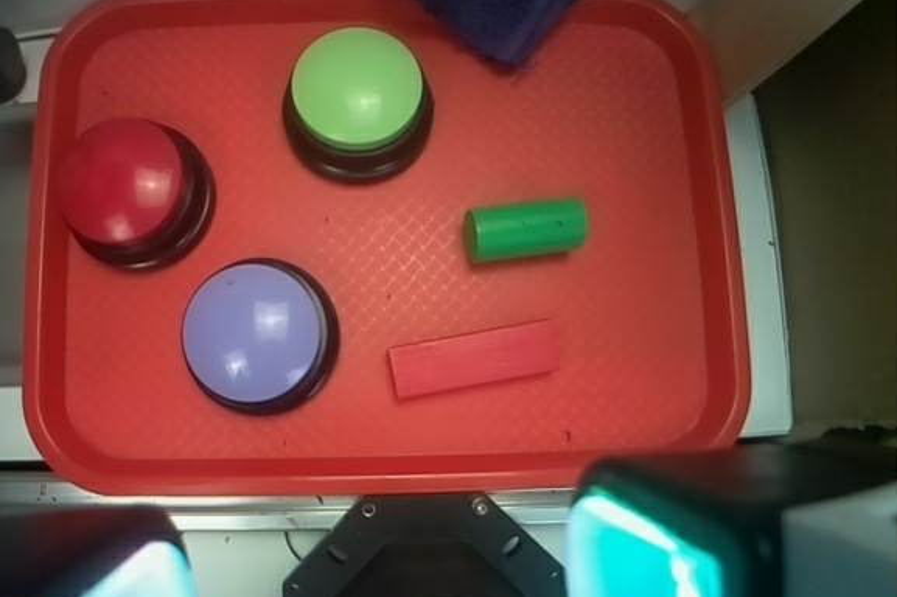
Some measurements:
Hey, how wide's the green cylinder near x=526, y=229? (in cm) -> 2.9
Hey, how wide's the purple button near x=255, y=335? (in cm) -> 8.0
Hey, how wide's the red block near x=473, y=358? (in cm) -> 2.9
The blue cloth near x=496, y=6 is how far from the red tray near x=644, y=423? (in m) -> 0.254
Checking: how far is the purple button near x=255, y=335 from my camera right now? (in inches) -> 9.9
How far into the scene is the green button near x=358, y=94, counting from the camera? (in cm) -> 26.3
